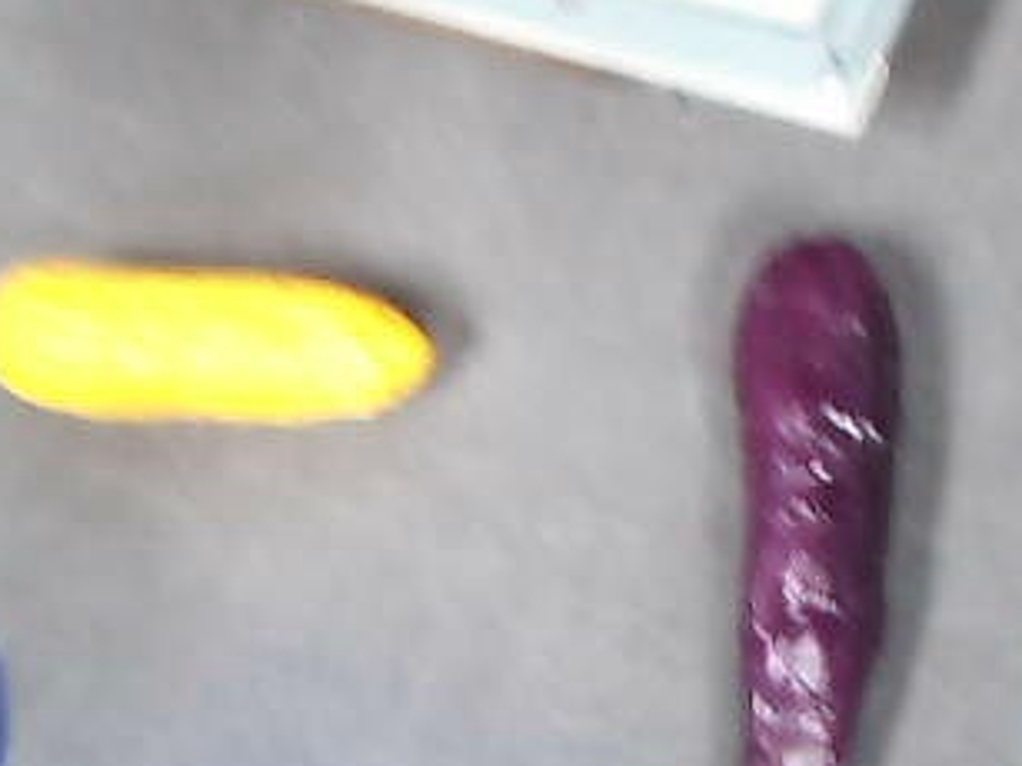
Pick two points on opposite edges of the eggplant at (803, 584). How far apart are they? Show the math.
Physical size ~ 3.5 cm
Edges: (742, 584), (885, 585)
Size in pixels = sqrt((885 - 742)**2 + (585 - 584)**2) = 143 px
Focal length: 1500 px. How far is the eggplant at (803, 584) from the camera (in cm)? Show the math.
Depth = focal length * physical size / size in pixels = 1500 * 3.5 / 143 = 36.7 cm
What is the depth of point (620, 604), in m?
0.403
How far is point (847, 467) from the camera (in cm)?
35.9
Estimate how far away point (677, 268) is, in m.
0.419
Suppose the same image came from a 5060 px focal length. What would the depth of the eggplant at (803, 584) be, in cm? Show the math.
Depth = focal length * physical size / size in pixels = 5060 * 3.5 / 143 = 123.8 cm
